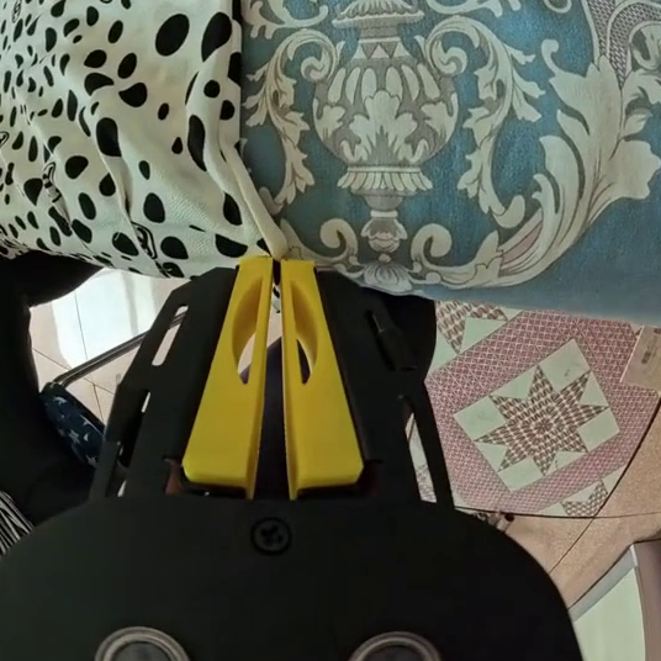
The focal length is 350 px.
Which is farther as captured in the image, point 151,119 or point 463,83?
point 151,119

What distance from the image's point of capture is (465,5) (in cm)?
14.5

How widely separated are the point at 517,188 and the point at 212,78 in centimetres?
21.3

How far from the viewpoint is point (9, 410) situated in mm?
445

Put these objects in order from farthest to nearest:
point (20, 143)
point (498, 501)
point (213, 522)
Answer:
point (498, 501), point (20, 143), point (213, 522)

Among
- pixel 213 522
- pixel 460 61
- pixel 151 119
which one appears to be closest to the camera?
pixel 213 522

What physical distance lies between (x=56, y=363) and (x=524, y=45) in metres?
2.446

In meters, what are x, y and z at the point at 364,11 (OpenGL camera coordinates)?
(0.032, 0.202, -0.163)

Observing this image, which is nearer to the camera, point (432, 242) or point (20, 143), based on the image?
point (432, 242)

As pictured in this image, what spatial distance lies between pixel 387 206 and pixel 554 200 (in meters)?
0.103

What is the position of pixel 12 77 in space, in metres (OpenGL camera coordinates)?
(-0.446, 0.346, -0.259)

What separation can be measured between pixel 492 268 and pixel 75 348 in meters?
2.087

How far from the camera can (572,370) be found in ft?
2.840

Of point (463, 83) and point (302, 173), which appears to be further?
point (302, 173)

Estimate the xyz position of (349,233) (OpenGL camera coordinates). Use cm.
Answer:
(1.4, 6.3, -22.2)

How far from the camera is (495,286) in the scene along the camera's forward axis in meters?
0.224

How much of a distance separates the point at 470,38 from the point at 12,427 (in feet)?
2.597

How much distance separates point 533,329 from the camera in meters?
0.868

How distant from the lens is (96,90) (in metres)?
0.214

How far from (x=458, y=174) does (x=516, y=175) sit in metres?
0.035

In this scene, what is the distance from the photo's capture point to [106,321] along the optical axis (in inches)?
56.91

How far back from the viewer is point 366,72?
7.01 inches

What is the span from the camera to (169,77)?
0.671 ft
